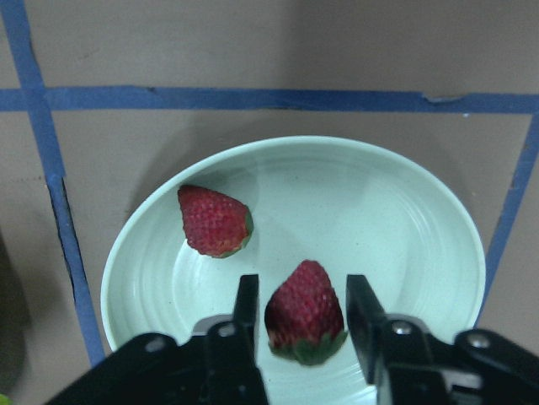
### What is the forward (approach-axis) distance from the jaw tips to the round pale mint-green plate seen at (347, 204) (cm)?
4.6 cm.

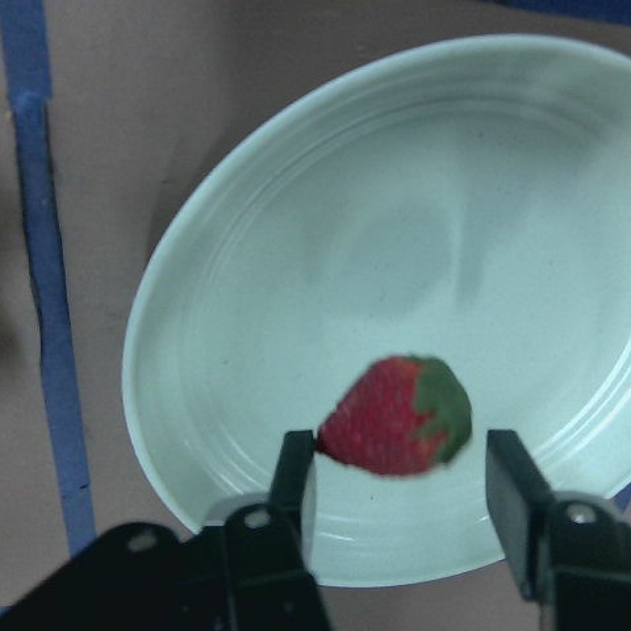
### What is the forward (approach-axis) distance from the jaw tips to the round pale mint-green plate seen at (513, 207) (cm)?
3.9 cm.

